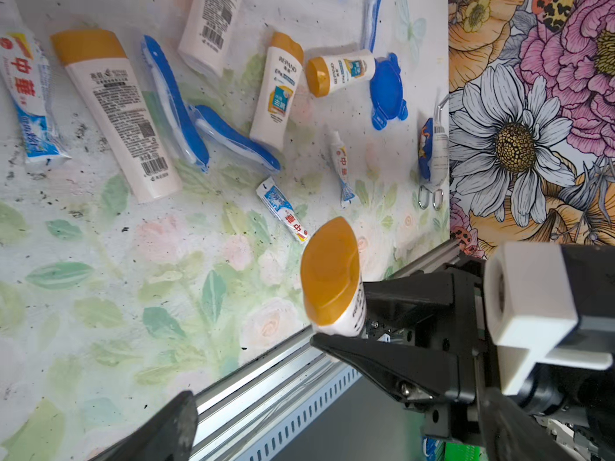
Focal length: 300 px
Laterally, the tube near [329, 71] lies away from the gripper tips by 1.6 centimeters to the left.
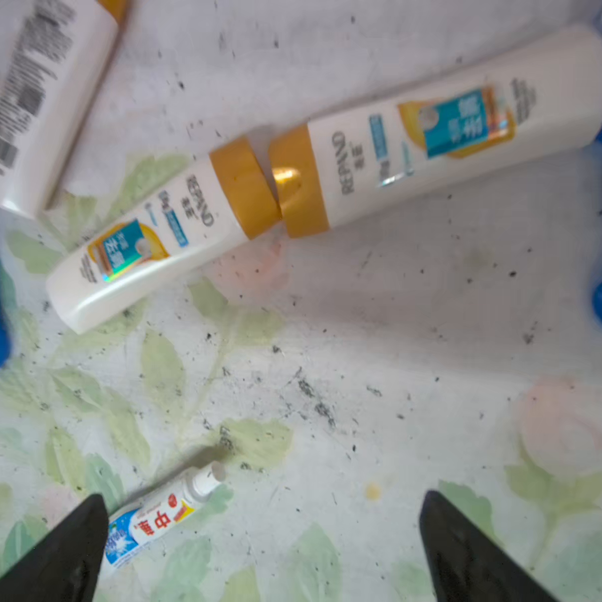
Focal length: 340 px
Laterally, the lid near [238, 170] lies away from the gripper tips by 1.1 centimeters to the left.
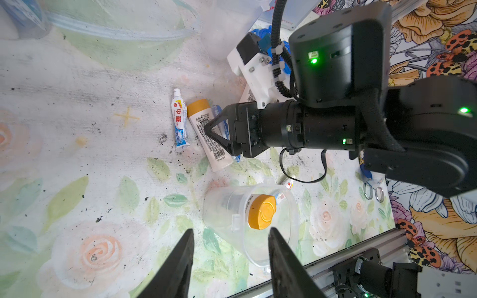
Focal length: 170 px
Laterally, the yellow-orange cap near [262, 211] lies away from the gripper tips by 3.4 centimeters to the right.
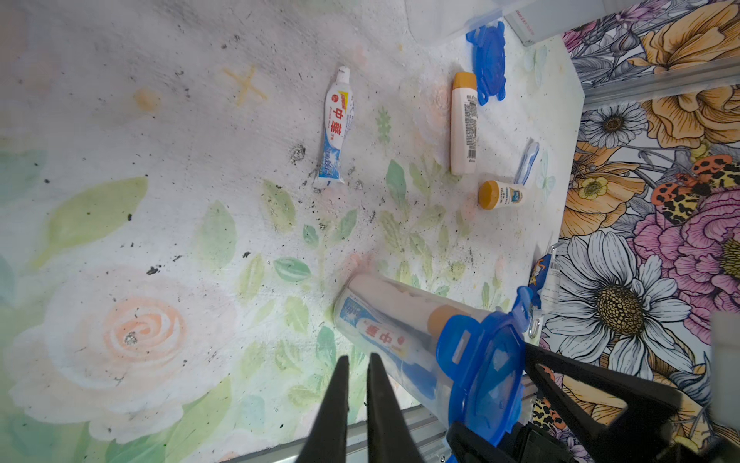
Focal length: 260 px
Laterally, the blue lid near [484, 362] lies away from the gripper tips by 7.5 centimeters to the right.
